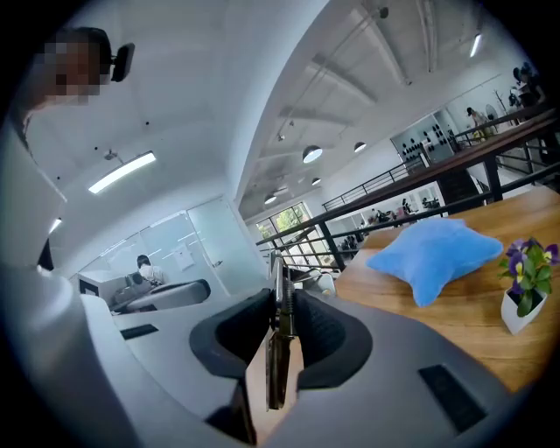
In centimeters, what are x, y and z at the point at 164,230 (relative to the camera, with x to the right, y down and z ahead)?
(-248.0, 9.7, 223.7)

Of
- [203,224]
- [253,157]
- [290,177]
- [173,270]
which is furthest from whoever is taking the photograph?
[290,177]

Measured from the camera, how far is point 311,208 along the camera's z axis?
7.261m

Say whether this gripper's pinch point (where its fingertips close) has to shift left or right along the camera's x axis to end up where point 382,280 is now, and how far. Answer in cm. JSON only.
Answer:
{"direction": "right", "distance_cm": 35.4}

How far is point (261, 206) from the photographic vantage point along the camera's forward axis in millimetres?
6059

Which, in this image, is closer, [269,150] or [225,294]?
[225,294]

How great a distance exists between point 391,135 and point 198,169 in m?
7.467

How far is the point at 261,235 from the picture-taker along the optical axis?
6.195 m

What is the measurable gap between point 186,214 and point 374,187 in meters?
7.328

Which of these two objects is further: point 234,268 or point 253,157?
point 234,268

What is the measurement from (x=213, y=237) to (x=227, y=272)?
82.1 cm

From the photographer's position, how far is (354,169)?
608.6 cm

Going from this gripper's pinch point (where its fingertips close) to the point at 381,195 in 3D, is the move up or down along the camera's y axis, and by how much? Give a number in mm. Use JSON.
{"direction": "up", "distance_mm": 246}

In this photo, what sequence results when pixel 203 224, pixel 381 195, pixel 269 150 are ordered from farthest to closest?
pixel 269 150
pixel 203 224
pixel 381 195

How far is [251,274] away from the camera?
9.473ft

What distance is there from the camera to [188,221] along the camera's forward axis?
2.508 meters

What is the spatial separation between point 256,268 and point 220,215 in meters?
1.477

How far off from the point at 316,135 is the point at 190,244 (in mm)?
5440

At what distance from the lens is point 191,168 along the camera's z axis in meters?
2.671

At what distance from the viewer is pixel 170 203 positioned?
7.777 ft

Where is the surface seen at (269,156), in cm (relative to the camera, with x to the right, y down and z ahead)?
(-47.1, -238.3, 418.7)

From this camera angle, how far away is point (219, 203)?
2910 millimetres

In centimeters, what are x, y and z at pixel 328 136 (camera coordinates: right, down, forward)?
(190.0, -374.5, 472.0)

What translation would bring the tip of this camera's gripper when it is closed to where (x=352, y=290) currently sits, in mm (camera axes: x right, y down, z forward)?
(262, 184, 321)

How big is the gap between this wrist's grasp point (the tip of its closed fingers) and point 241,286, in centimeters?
305.3

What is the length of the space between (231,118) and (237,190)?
138.1 cm

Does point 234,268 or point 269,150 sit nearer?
point 234,268
